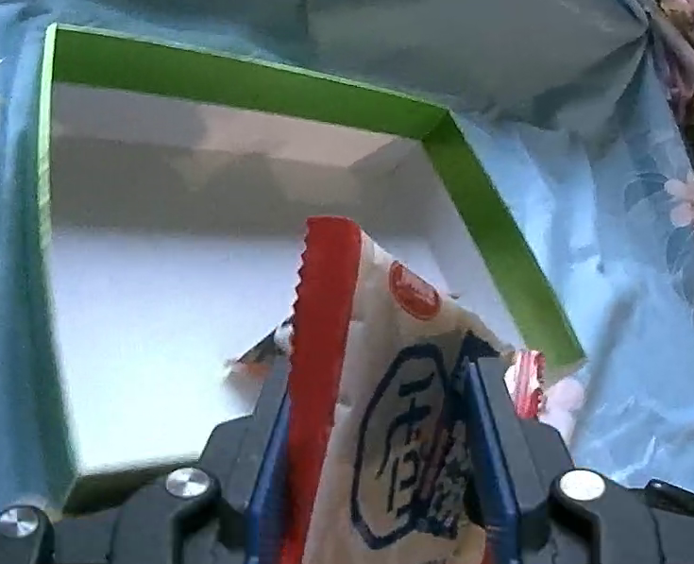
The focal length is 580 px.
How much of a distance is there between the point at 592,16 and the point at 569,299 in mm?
407

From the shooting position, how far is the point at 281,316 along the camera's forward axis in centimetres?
30.0

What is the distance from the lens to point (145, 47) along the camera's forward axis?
252mm

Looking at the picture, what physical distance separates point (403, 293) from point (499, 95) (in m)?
0.55

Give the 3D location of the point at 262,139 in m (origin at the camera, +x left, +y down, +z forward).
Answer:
(0.052, -0.086, 0.342)

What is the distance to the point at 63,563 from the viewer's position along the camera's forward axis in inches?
2.70

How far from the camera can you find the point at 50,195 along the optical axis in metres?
0.26

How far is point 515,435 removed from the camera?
9.0cm

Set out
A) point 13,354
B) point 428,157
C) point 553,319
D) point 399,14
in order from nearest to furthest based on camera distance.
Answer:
point 13,354 → point 553,319 → point 428,157 → point 399,14

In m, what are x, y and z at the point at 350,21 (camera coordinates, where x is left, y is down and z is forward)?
(-0.001, -0.229, 0.475)

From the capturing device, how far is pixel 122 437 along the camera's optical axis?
219mm

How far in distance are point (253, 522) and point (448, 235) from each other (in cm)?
32.3

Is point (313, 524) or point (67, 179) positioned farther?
point (67, 179)

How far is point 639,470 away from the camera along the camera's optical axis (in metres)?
0.38

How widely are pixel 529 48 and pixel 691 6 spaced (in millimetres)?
304

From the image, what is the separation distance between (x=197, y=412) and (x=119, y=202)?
115mm

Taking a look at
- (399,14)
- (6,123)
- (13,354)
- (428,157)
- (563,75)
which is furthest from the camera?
(563,75)

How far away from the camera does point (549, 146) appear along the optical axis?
584 mm

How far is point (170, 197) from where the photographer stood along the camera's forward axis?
301 mm

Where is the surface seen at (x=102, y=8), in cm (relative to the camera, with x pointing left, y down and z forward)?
(17.3, -18.2, 34.1)

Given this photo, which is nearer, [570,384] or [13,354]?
[13,354]

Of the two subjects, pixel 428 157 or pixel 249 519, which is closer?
pixel 249 519

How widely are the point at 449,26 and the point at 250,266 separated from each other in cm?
36.6
